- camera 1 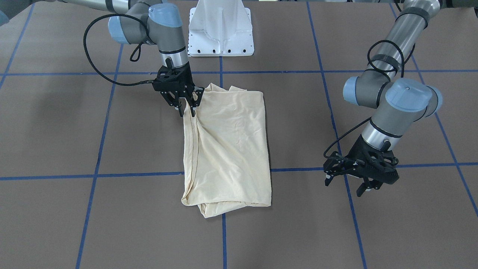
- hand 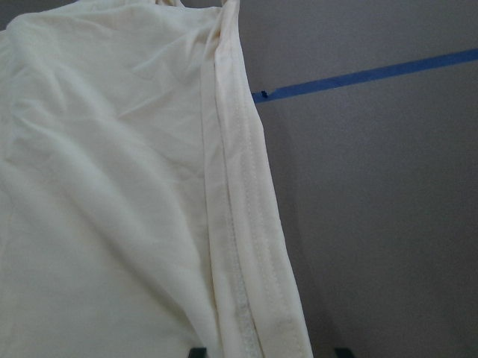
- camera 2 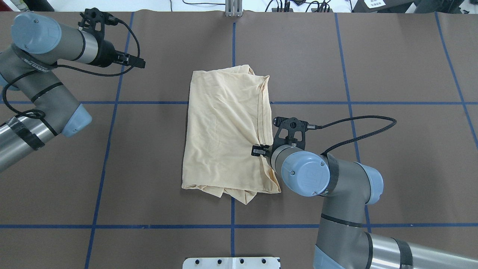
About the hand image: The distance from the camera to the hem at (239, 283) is 8.3 inches.
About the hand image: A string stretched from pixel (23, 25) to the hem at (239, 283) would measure 12.0 inches.
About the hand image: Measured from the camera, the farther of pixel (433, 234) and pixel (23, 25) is pixel (23, 25).
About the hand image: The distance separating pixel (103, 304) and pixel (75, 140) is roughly 5.0 inches.
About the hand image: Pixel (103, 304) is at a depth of 8.2 inches.
